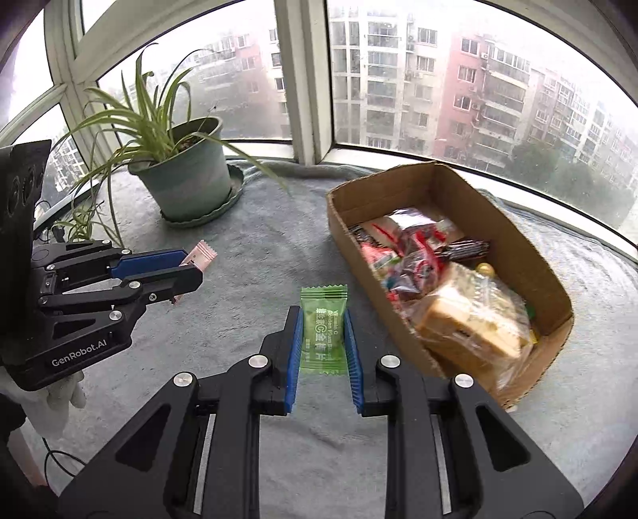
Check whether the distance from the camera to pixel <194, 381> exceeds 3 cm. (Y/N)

Y.

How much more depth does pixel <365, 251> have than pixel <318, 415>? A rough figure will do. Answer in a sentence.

It's 4 cm farther away.

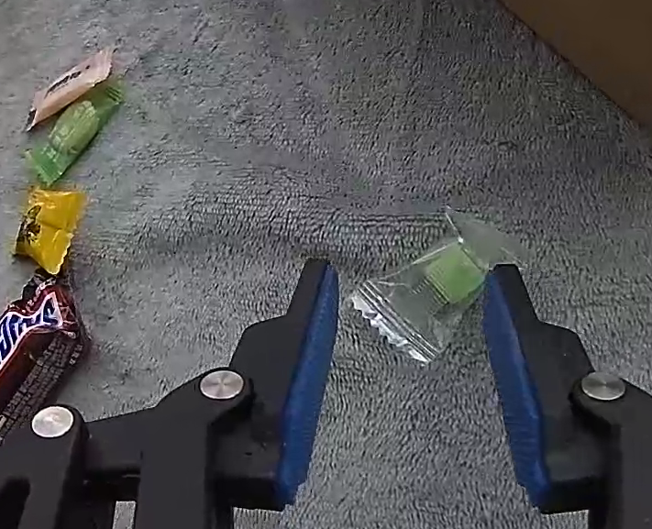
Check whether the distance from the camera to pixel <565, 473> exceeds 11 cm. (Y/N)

N.

